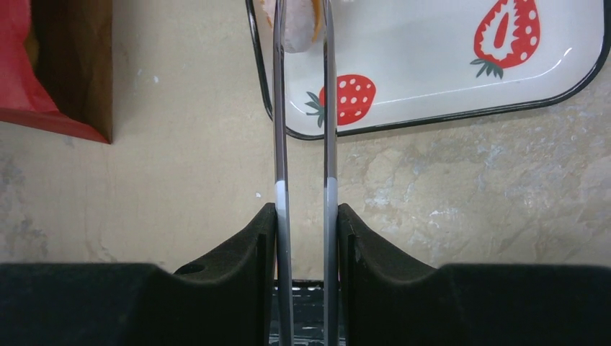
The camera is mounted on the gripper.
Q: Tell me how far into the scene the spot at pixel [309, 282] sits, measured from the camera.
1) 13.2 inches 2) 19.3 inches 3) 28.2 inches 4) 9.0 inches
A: 1) 13.2 inches
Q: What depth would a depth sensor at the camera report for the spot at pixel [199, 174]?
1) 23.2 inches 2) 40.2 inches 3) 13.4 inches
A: 3) 13.4 inches
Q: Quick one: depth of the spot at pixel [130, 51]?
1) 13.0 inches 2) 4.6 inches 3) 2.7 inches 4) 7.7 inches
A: 1) 13.0 inches
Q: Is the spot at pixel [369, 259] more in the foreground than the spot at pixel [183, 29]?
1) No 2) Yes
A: 2) Yes
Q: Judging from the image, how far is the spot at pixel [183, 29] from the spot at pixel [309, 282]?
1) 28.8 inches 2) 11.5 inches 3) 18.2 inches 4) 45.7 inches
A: 2) 11.5 inches
